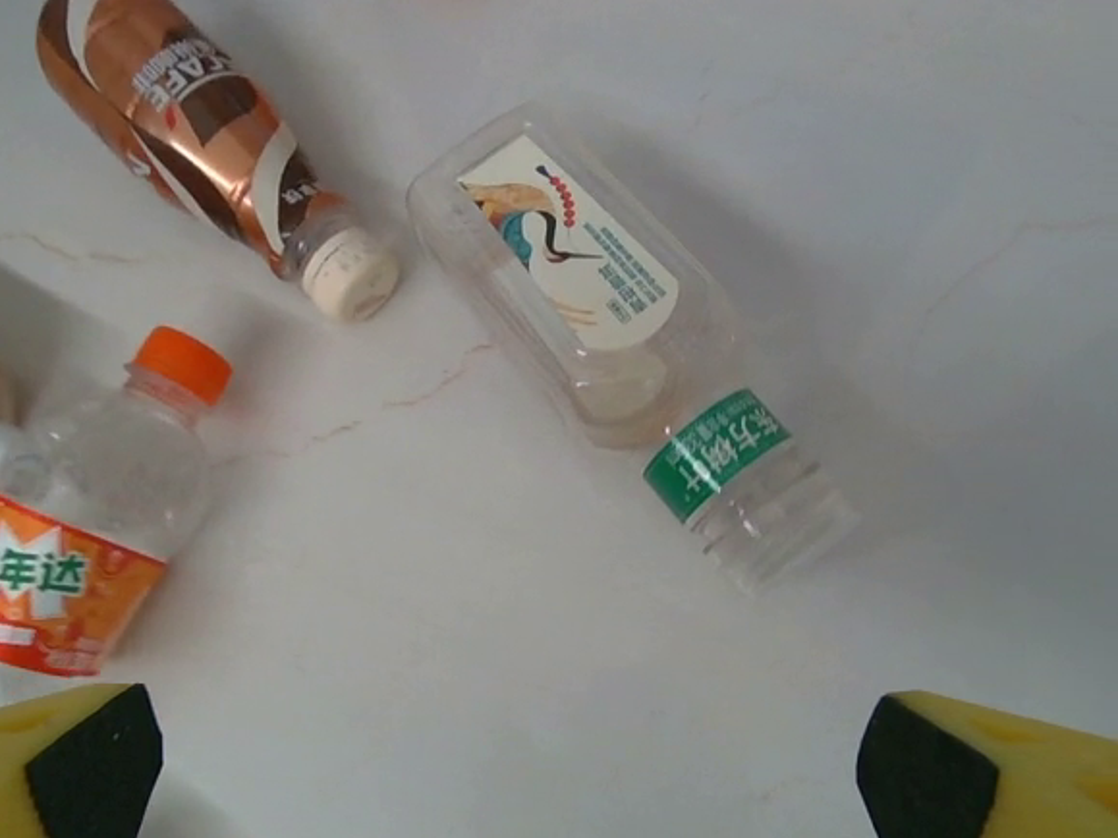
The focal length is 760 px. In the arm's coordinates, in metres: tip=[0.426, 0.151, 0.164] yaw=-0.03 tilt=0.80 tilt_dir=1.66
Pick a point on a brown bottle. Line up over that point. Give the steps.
Brown bottle: at (139, 74)
Going straight down, the gripper lands at: (564, 716)
Error right in the picture ~ -0.142 m
Error up in the picture ~ 0.214 m
Picture right, in the arm's axes = (cos(yaw), sin(yaw)) = (cos(-0.03), sin(-0.03)) = (1.000, -0.030)
Picture up, in the arm's axes = (-sin(yaw), cos(yaw)) = (0.030, 1.000)
Move = error right * picture right + error up * picture up = -0.142 * (1.000, -0.030) + 0.214 * (0.030, 1.000) = (-0.136, 0.218) m
Goal = tip + move = (0.426, 0.151) + (-0.136, 0.218) = (0.290, 0.369) m
Length of the move = sqrt((-0.136)**2 + 0.218**2) = 0.257 m
Lined up to begin with (within 0.02 m)? 0.257 >= 0.02, so no
